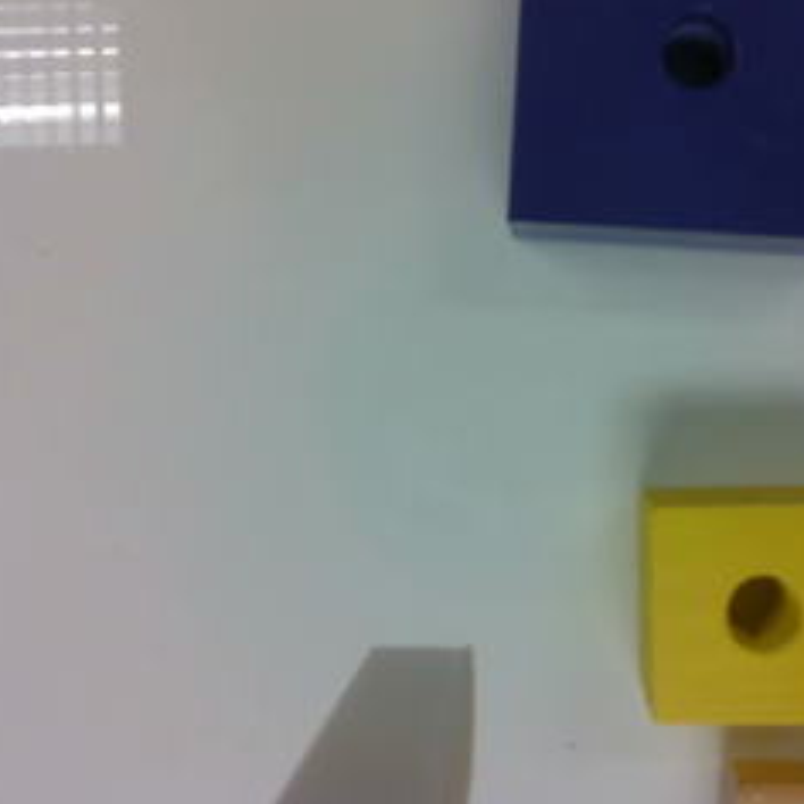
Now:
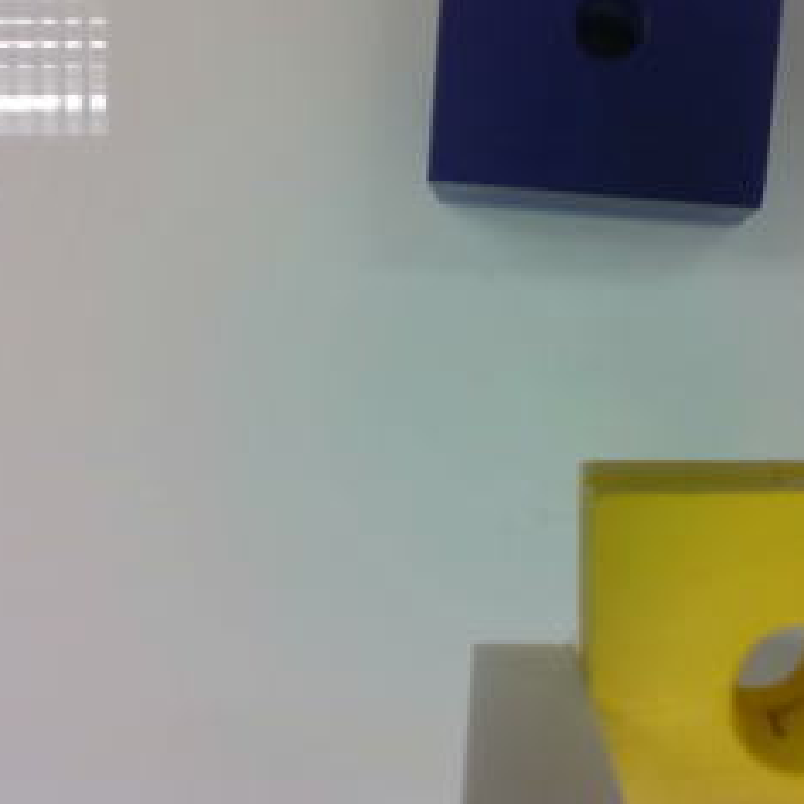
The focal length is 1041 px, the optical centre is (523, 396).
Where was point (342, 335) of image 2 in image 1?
[413, 380]
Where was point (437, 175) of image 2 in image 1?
[517, 216]
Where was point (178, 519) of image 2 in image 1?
[246, 575]
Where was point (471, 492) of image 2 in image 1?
[551, 543]
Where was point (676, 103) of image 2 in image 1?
[772, 134]
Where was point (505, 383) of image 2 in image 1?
[585, 428]
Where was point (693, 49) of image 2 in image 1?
[790, 75]
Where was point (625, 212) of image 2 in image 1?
[712, 247]
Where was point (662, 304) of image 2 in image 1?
[751, 342]
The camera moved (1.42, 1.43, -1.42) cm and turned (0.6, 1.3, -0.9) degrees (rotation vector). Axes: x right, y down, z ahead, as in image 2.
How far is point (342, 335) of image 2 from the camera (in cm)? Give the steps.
In image 1: (413, 380)
Lens distortion: small
With the camera's turn undone = (413, 380) rotated by (-0.6, -1.3, 0.9) degrees = (389, 389)
Parallax in y = 389 - 335 = 54 px
Pixels from centre = 389 - 396 = -7 px
Depth = (focal length * move down - pixels from centre * move ahead) / parallax = (1041 * 1.43 - (-7) * (-1.42)) / 54 = (1488.63 - 9.94) / 54 = 1478.69 / 54 = 27.4 cm
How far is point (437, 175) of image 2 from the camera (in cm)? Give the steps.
In image 1: (517, 216)
Lens distortion: small
With the camera's turn undone = (517, 216) rotated by (-0.6, -1.3, 0.9) degrees = (496, 227)
Parallax in x = 496 - 437 = 59 px
Pixels from centre = 496 - 523 = -27 px
Depth = (focal length * move right - pixels from centre * move ahead) / parallax = (1041 * 1.42 - (-27) * (-1.42)) / 59 = (1478.22 - 38.34) / 59 = 1439.88 / 59 = 24.4 cm
